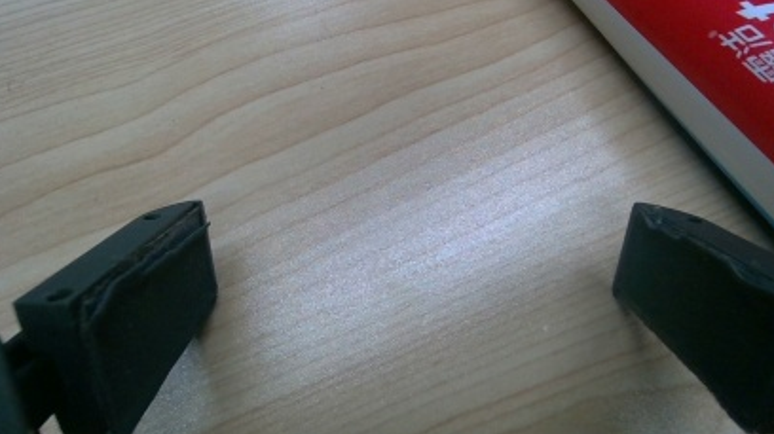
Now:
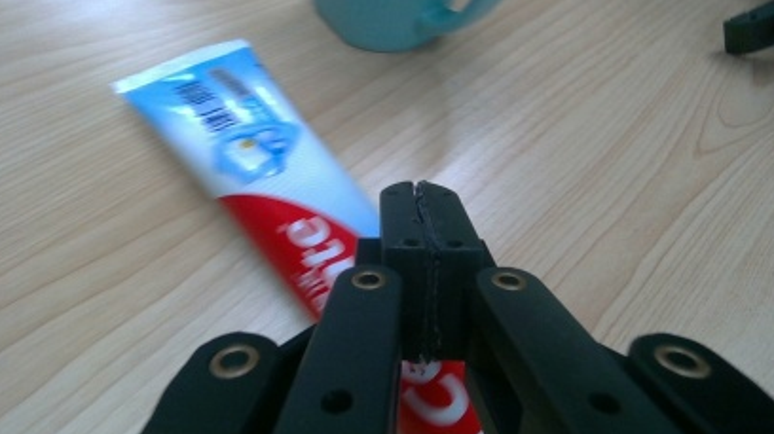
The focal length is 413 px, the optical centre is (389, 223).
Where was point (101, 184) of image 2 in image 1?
out of view
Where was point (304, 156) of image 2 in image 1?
out of view
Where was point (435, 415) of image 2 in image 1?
out of view
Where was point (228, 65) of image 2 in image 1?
out of view
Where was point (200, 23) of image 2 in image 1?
out of view
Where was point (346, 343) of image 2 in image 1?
on the gripper
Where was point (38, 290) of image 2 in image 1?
[356, 32]
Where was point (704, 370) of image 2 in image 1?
on the gripper
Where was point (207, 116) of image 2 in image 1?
out of view
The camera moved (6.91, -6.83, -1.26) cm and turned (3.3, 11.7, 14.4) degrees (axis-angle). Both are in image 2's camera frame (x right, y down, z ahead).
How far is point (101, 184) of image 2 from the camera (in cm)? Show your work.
In image 1: out of view, so can't triangulate
Depth ≈ 15.9 cm
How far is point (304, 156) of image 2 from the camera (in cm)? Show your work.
In image 1: out of view, so can't triangulate
Depth ≈ 14.3 cm
